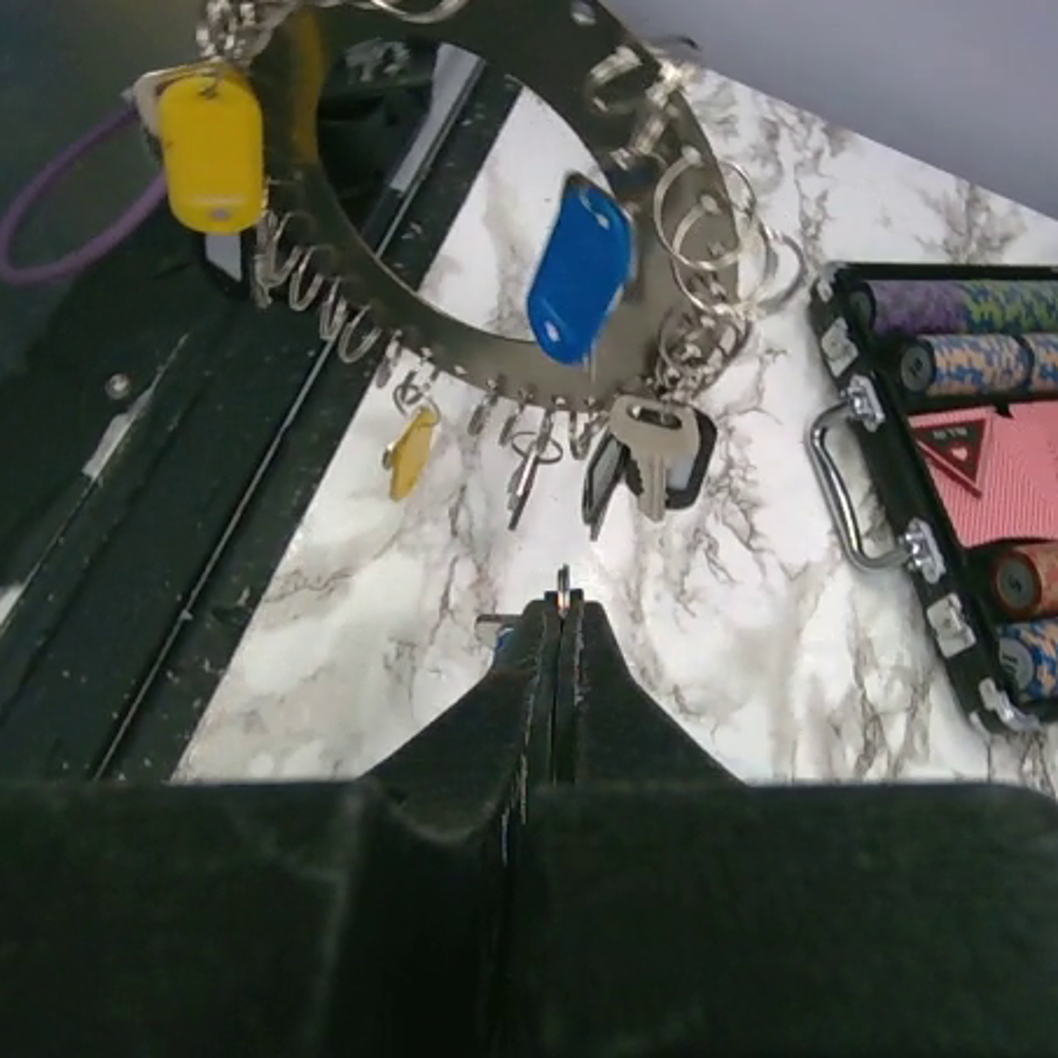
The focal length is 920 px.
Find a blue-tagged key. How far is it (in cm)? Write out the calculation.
Position in the image: (585, 265)
Edges: (555, 358), (608, 194)
Apparent size = √((608 − 555)² + (358 − 194)²) = 172 px
Actual size ≈ 3.8 cm
Depth = focal length × actual size / apparent size = 920 × 3.8 / 172 = 20.3 cm
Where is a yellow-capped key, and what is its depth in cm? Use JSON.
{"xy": [216, 89], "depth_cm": 18.7}
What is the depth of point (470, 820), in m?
0.067
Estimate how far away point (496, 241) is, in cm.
55.8
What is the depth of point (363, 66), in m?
0.443
